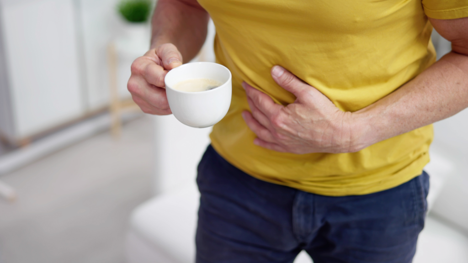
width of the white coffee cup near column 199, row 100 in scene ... 0.09 m.
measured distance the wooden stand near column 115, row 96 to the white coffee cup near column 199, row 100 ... 1.87 m.
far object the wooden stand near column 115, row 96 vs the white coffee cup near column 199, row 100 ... The wooden stand.
